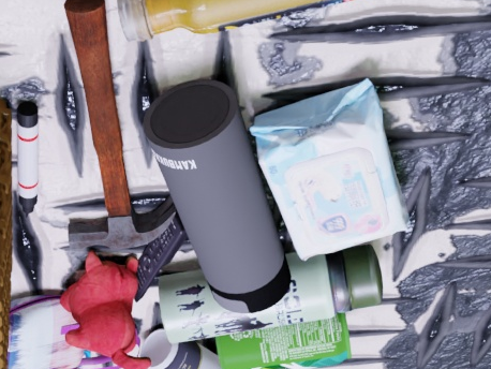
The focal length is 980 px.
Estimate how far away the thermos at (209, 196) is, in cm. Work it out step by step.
Edges: (180, 83), (253, 312)
Actual size across the line of sight ≈ 22.3 cm
Size in pixels = √((253 − 180)² + (312 − 83)²) = 240 px
Depth = focal length × actual size ÷ size in pixels = 980 × 22.3 ÷ 240 = 91.1 cm
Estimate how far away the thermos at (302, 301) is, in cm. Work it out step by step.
Edges: (158, 308), (381, 271)
Actual size across the line of sight ≈ 24.1 cm
Size in pixels = √((381 − 158)² + (308 − 271)²) = 226 px
Depth = focal length × actual size ÷ size in pixels = 980 × 24.1 ÷ 226 = 104.5 cm
